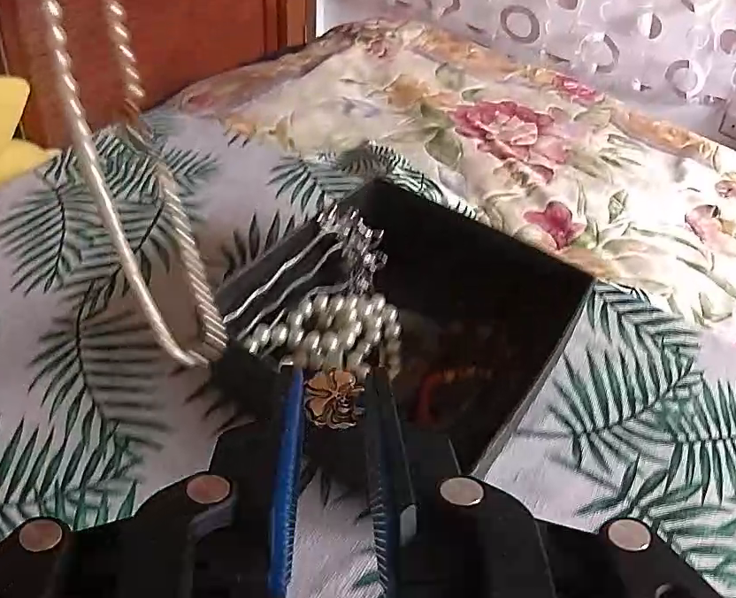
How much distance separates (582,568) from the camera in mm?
69

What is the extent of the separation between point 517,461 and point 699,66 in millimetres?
1936

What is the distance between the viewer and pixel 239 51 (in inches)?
47.59

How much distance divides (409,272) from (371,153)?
651 millimetres

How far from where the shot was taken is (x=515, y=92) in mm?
1184

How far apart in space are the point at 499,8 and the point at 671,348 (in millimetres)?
1930

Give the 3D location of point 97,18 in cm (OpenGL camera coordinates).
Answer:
(-50.0, 51.6, -82.4)

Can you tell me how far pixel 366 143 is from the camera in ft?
3.087

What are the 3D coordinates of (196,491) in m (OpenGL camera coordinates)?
(-0.025, -0.030, -0.077)

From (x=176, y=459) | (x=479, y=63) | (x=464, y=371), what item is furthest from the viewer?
(x=479, y=63)

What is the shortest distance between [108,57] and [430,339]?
95.4 centimetres

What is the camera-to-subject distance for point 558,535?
0.244ft

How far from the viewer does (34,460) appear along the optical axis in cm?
21.5

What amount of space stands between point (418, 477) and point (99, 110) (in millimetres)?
1073

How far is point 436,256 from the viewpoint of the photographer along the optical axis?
277 mm

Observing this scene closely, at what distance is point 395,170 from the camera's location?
0.808 m

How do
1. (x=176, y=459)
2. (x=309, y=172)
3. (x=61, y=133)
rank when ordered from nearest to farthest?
(x=176, y=459) → (x=309, y=172) → (x=61, y=133)

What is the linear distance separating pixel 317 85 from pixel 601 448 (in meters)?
0.977

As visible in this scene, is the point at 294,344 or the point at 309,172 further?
the point at 309,172

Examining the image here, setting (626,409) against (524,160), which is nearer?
(626,409)

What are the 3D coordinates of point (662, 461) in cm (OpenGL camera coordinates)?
(14.4, -8.2, -23.2)

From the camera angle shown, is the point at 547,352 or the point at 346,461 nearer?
the point at 346,461

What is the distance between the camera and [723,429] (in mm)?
242
